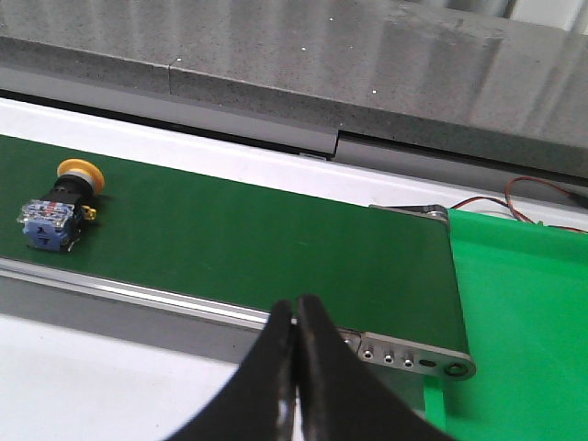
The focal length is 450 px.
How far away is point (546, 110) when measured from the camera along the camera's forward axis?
627 mm

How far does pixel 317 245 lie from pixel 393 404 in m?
0.321

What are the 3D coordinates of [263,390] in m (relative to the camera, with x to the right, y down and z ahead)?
(-0.004, 0.029, 0.073)

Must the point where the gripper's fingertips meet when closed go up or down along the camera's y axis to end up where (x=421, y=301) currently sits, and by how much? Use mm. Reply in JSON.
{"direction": "down", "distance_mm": 39}

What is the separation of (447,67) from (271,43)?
0.280 metres

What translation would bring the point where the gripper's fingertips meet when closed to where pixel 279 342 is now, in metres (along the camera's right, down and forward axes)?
(-0.005, -0.006, -0.028)

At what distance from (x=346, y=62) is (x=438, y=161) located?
0.671 feet

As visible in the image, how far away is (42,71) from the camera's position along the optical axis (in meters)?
0.602

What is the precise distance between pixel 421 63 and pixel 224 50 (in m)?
0.309

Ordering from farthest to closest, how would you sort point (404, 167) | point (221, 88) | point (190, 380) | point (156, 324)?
point (404, 167) > point (221, 88) > point (156, 324) > point (190, 380)

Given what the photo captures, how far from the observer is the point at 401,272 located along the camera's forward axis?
37.6 centimetres

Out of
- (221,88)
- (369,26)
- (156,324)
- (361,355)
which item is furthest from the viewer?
(369,26)

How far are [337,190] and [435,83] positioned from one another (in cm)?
23.2

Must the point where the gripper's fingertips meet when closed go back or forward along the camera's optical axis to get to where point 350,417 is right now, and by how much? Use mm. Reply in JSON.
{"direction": "back", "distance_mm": 52}

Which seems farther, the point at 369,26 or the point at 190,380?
the point at 369,26

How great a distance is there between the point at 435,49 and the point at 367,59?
6.65 inches

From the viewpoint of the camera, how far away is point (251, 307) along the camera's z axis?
330 millimetres

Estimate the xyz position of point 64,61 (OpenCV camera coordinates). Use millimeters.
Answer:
(-290, -191, 586)

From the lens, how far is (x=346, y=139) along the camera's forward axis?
61.2cm

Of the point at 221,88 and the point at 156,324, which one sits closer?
the point at 156,324

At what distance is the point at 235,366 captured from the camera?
37.0cm

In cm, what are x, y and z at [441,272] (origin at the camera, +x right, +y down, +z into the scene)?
(12.6, 5.2, 38.1)

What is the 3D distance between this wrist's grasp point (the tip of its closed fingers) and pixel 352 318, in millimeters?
224

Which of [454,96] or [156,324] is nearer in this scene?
[156,324]

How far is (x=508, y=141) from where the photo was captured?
55.8 centimetres

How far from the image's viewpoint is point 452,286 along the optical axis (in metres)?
0.371

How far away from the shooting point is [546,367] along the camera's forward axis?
1.307 feet
